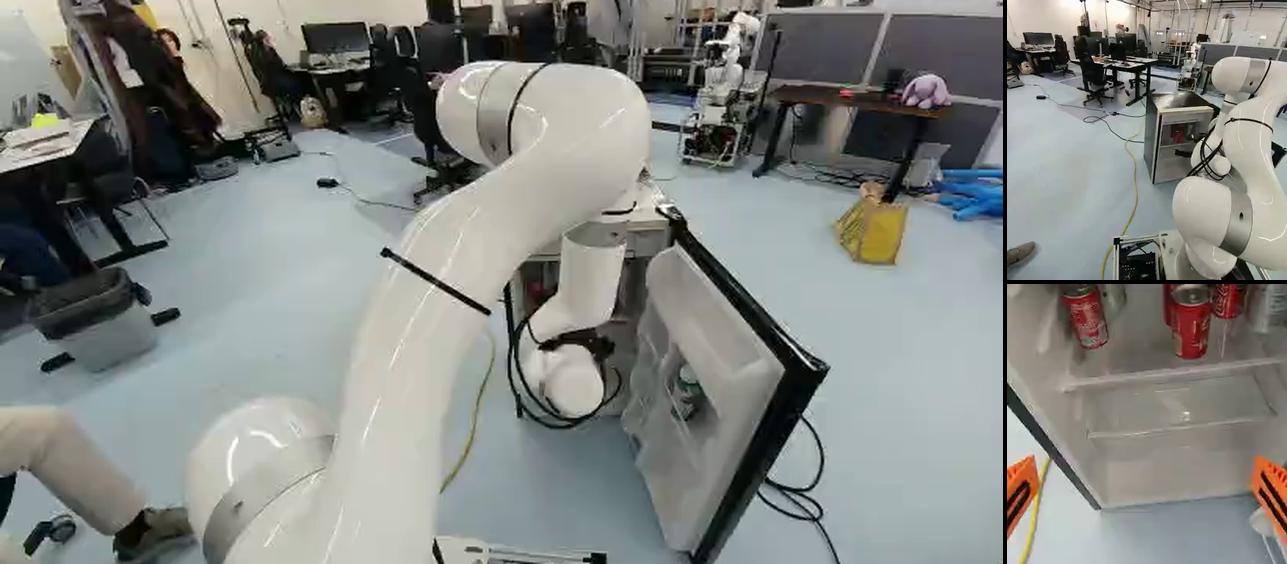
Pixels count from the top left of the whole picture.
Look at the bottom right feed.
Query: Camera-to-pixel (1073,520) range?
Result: about 0.692 m
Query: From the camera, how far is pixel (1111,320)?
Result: about 0.525 m
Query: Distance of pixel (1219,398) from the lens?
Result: about 0.620 m
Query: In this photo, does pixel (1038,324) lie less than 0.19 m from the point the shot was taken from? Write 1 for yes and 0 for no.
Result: 0
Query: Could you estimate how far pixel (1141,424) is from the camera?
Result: about 0.623 m
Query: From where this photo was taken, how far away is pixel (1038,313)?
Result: about 0.362 m
